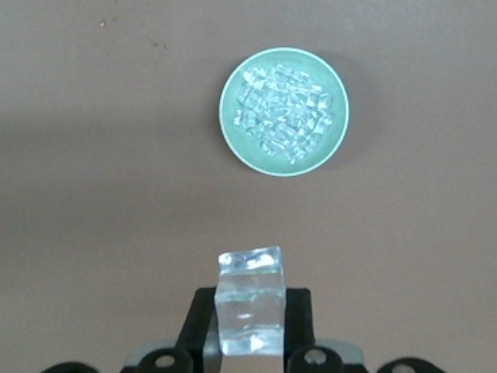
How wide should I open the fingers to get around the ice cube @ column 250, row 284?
1.9 centimeters
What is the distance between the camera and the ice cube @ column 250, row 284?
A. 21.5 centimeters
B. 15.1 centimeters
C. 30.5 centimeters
B. 15.1 centimeters
